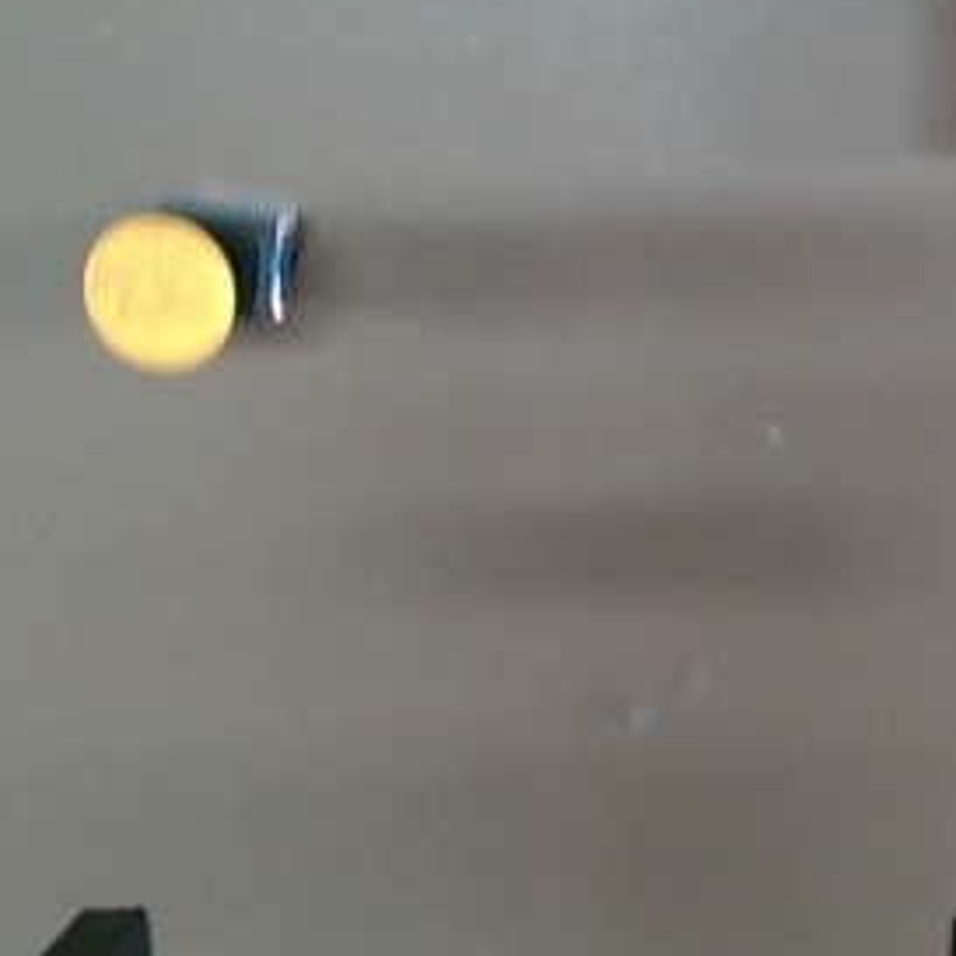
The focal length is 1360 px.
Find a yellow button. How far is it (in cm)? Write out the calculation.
Position in the image: (159, 278)
Endpoints: (161, 215), (161, 369)
Apparent size = 369 − 215 = 154 px
Physical size ≈ 3.9 cm
Distance = focal length × physical size ÷ apparent size = 1360 × 3.9 ÷ 154 = 34.4 cm
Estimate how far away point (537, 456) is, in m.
0.44
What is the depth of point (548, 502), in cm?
44.4
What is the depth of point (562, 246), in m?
0.42
